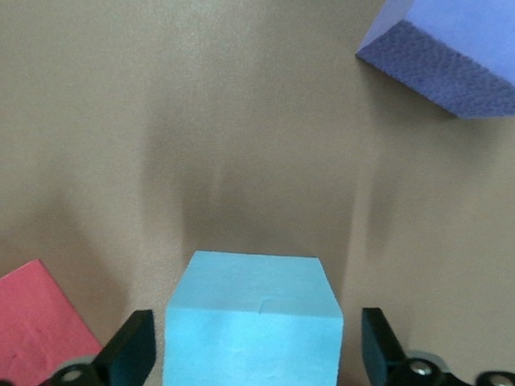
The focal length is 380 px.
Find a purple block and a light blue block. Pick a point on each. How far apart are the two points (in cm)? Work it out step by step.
Purple block: pixel (484, 26), depth ≈ 12.0 cm
Light blue block: pixel (254, 331), depth ≈ 12.0 cm
Difference in the image plane ≈ 12.1 cm
Depth difference = 12.0 − 12.0 = 0.0 cm
Distance = √(difference in the image plane² + depth difference²) = √(12.1² + 0.0²) = 12.1 cm
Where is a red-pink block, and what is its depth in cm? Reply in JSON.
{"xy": [25, 328], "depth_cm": 15.1}
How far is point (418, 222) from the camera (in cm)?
18.9
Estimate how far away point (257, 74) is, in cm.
17.5
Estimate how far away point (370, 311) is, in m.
0.144
